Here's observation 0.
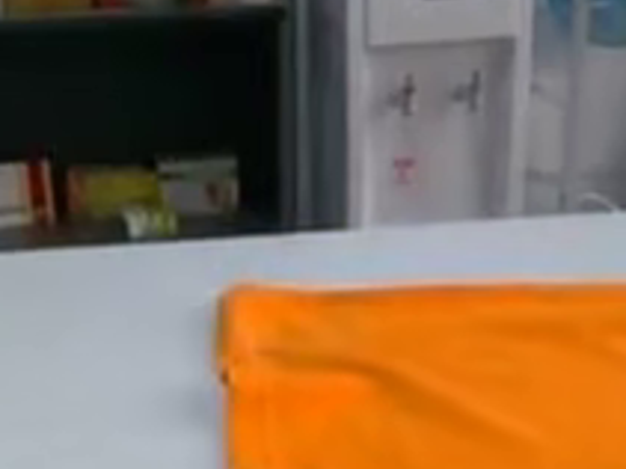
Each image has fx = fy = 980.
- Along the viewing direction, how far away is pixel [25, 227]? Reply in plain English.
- 1.76 metres from the camera.
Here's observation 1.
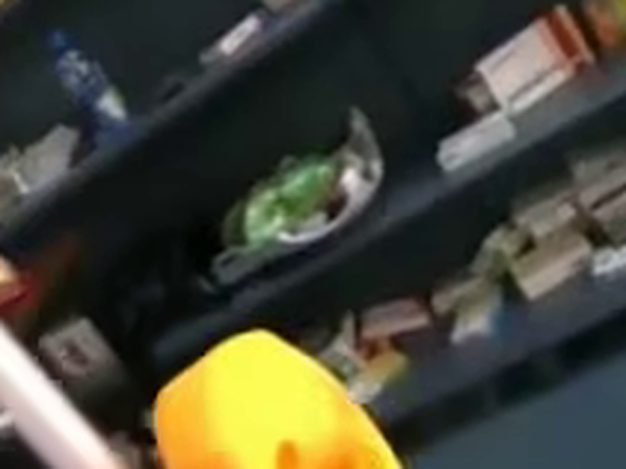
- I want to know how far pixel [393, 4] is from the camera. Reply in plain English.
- Close to 1.82 metres.
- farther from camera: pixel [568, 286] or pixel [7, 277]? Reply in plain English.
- The more distant is pixel [568, 286].
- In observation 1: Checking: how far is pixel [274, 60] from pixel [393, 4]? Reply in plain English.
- Approximately 0.24 metres.
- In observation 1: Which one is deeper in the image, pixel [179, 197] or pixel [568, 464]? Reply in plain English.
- The farther one is pixel [179, 197].
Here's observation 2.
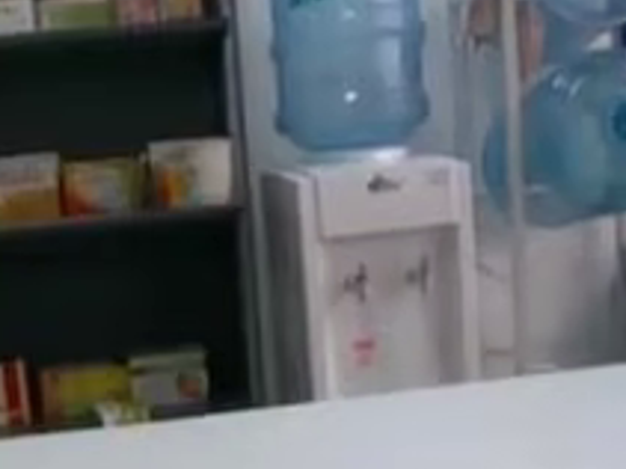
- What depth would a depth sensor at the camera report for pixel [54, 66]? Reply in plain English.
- About 1.83 metres.
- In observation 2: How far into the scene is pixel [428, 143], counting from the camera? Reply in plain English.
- Estimated at 1.95 metres.
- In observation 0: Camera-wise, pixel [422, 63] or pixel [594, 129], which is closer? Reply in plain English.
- Pixel [422, 63] sits closer.
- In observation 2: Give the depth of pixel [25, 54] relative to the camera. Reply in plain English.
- Around 1.71 metres.
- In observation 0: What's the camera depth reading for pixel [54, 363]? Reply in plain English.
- It's about 0.45 metres away.
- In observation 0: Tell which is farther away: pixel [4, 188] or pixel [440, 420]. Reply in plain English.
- I think pixel [4, 188].
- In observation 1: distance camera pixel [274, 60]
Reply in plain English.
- It's roughly 1.87 metres from the lens.
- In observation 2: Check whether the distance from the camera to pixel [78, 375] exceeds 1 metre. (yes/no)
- Yes.
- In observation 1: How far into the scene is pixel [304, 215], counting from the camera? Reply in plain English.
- It's 1.75 metres away.
